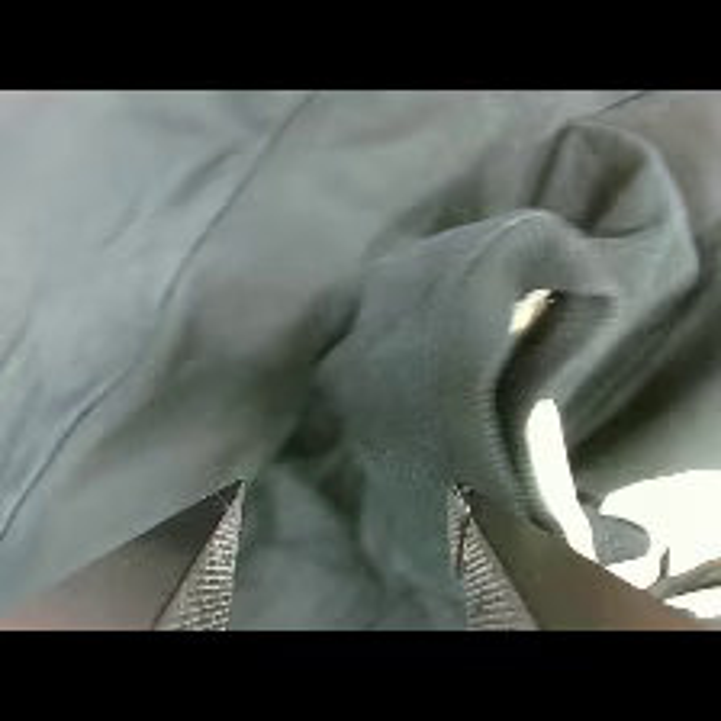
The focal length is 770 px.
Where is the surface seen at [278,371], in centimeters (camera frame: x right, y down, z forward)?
(-1.9, -0.1, 24.9)

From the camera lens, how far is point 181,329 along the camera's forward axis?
0.793 ft

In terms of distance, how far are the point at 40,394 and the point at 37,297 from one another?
0.03 meters

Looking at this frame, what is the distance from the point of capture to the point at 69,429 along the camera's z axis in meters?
0.23

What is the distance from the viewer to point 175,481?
243 millimetres

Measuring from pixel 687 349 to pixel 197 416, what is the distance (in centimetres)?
16.0

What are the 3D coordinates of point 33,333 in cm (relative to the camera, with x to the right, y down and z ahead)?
(-9.2, -1.3, 23.5)

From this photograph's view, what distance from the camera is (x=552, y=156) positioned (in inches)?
10.65

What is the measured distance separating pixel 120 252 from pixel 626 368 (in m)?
0.17

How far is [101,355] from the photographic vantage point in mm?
237

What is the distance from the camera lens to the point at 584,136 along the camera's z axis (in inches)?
10.55

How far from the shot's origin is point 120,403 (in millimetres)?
238

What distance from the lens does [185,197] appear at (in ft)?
0.80

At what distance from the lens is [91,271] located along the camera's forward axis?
9.39 inches

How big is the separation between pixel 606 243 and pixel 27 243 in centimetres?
17.9

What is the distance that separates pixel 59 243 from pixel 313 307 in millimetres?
81

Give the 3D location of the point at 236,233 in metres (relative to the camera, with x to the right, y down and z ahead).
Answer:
(-0.032, -0.045, 0.246)

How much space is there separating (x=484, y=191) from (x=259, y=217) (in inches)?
3.15
